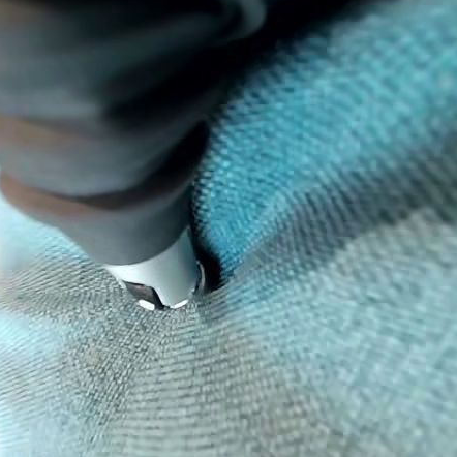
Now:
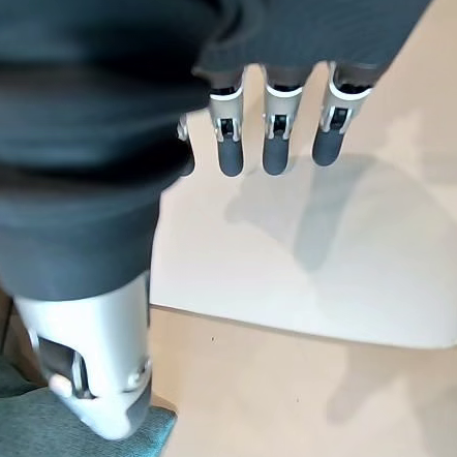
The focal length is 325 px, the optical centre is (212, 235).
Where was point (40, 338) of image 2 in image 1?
on the gripper
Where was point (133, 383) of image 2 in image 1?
on the gripper
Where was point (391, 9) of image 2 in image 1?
moved
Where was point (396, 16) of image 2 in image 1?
moved
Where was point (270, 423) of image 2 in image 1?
out of view
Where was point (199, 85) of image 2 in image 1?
on the gripper
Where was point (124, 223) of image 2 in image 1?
on the gripper
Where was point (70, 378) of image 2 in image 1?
on the gripper
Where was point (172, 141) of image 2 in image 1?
on the gripper
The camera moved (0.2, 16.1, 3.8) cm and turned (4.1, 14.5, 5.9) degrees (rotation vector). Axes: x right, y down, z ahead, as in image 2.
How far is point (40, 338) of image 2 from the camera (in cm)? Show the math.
In image 1: it moves with the camera, so can't triangulate
Depth ~ 7.8 cm
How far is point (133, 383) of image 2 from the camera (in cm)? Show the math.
In image 1: it moves with the camera, so can't triangulate
Depth ~ 9.1 cm
